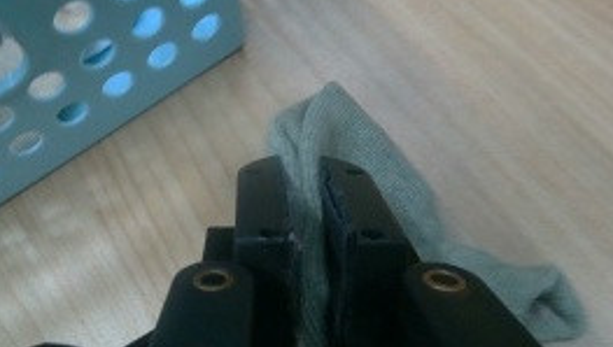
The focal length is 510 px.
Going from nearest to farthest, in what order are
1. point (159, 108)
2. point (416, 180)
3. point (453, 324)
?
point (453, 324), point (416, 180), point (159, 108)

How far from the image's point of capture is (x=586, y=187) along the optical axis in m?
0.151

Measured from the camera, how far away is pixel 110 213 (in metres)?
0.147

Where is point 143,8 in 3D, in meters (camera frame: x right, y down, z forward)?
(-0.040, -0.041, 0.121)

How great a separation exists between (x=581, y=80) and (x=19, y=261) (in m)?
0.177

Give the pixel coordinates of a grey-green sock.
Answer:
[390, 180]

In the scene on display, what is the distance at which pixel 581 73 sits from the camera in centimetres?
16.4

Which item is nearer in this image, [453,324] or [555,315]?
[453,324]

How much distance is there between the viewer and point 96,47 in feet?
0.411

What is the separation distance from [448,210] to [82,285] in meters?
0.106

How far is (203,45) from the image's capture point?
0.150 metres

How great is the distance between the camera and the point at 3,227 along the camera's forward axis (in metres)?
0.145

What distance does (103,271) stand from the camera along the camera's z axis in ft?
0.462

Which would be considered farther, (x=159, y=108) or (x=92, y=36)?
(x=159, y=108)

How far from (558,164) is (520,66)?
0.109ft

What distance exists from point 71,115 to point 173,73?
0.033 meters

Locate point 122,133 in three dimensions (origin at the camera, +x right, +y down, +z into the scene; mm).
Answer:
(-59, -13, 157)

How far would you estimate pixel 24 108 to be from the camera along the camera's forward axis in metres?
0.120
